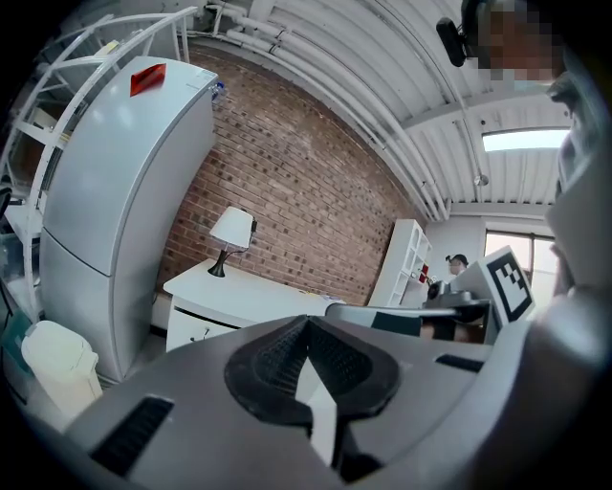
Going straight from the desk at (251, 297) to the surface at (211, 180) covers 0.86 m.
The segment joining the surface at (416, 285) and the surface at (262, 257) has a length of 2.51 m.
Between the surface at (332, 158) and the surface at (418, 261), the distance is 1.93 m.
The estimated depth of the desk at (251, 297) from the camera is 0.66 m.
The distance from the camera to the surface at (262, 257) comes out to 1.11 m.
